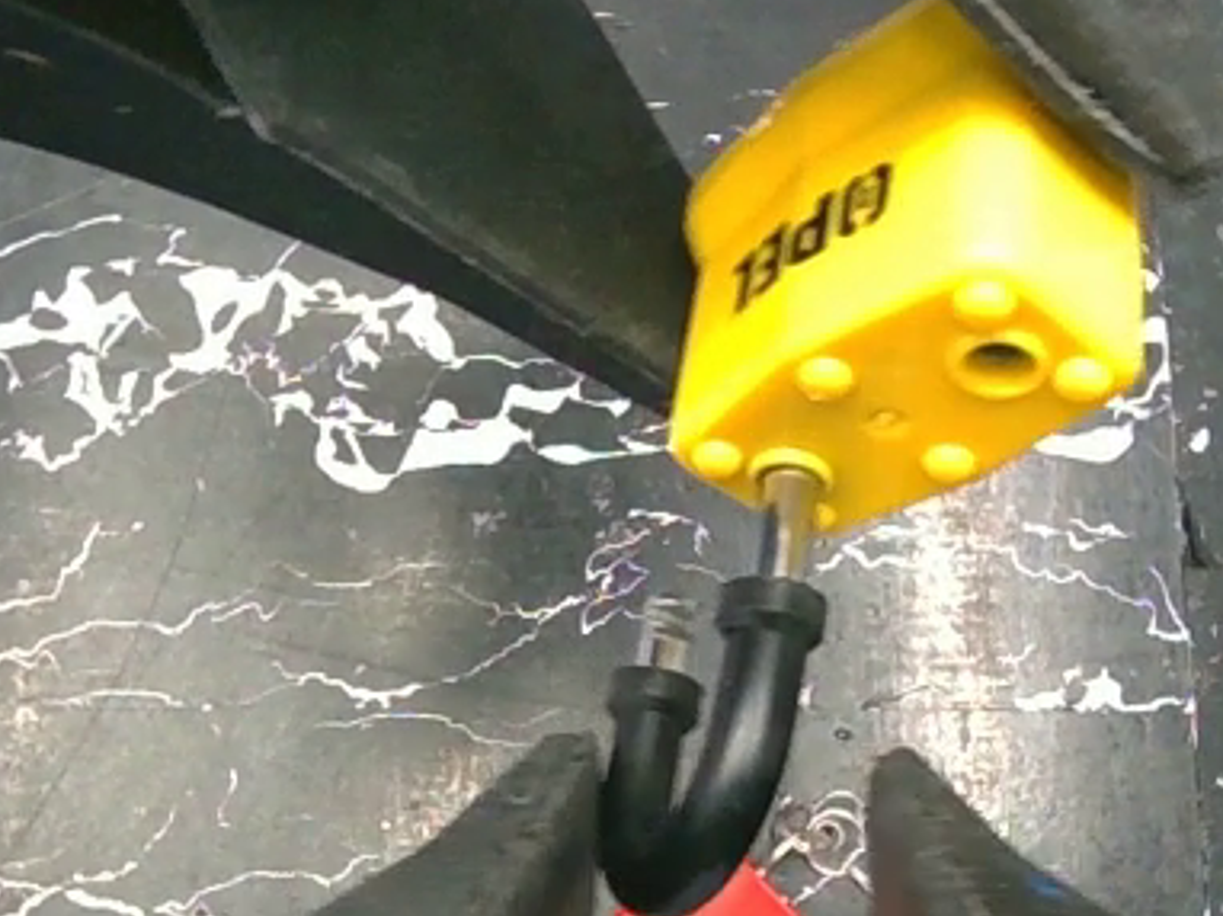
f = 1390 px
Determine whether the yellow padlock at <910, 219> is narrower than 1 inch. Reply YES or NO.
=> NO.
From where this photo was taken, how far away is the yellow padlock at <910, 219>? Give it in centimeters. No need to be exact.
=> 11 centimeters.
